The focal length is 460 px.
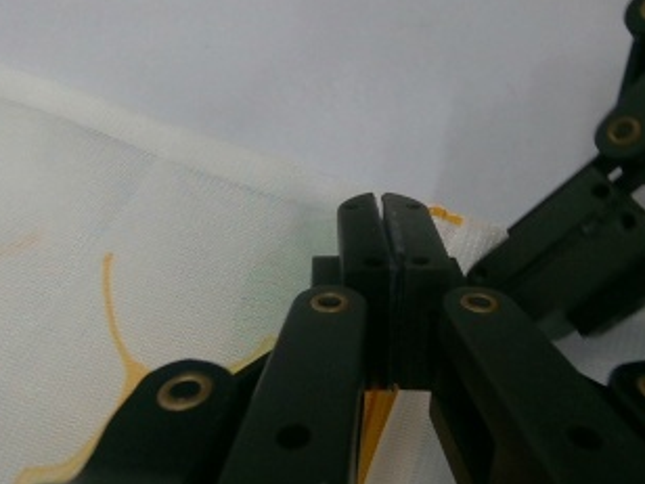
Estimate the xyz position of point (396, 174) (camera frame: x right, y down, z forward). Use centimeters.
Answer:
(2.1, -1.9, 12.5)

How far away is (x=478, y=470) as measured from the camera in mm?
60

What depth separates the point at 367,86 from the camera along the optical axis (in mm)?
139

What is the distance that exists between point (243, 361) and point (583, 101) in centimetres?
12.6

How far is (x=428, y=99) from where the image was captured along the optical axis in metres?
0.137

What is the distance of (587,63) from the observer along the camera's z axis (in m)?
0.143

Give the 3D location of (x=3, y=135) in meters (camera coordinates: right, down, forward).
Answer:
(-0.089, -0.030, 0.131)

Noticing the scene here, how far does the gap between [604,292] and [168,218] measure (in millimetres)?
100

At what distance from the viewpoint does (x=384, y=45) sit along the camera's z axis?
5.79 inches

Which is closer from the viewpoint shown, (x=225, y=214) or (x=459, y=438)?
(x=459, y=438)

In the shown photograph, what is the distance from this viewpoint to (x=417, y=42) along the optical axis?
0.483 feet

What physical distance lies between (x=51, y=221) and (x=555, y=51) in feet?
0.523

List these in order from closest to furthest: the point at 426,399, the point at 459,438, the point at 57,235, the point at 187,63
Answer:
the point at 459,438
the point at 426,399
the point at 57,235
the point at 187,63

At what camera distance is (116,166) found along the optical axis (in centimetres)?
12.6

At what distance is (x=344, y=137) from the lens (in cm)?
13.1

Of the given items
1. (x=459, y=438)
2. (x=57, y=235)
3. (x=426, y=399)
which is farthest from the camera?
(x=57, y=235)

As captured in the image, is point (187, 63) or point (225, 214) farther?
point (187, 63)

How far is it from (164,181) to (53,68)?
0.057 m

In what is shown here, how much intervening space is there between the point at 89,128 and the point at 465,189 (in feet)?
0.351

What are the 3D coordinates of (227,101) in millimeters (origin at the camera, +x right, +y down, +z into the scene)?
(-28, -42, 136)

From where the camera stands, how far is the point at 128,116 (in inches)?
5.26

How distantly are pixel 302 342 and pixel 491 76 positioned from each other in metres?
0.116

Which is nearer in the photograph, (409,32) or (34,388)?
(34,388)
